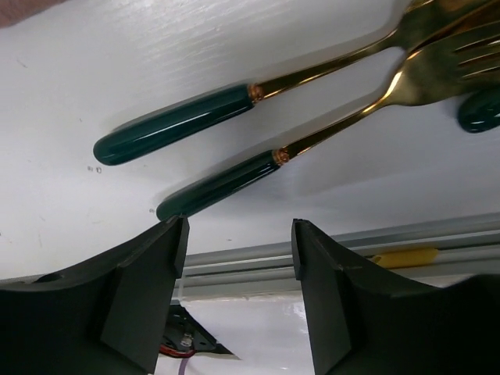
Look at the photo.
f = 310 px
[request] I need to know whether the gold utensil at [427, 19] is less than 0.2 m from the hand's fingertips. (yes/no)
[reply] yes
[request] Is the gripper currently to the right of the fork at [461, 64], so that it must move left? (yes/no)
[reply] no
[request] remaining fingertip advance to the fork at [461, 64] in m? Digits only.
[reply] 0.019
